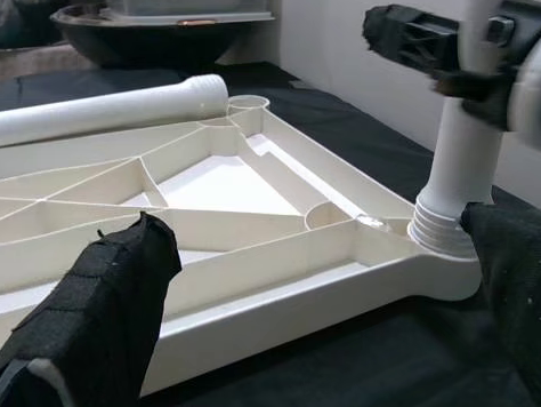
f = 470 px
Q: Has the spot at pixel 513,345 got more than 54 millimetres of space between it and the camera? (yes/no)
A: Yes
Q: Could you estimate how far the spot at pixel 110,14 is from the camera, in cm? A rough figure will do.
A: Close to 78 centimetres.
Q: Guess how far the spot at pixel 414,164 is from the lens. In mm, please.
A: The camera is 480 millimetres from the spot at pixel 414,164.
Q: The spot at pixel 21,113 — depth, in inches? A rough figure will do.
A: Roughly 18 inches from the viewpoint.
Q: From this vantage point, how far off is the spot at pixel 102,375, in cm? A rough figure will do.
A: 7 centimetres from the camera.
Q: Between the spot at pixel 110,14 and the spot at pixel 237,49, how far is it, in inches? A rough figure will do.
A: It's about 9 inches.
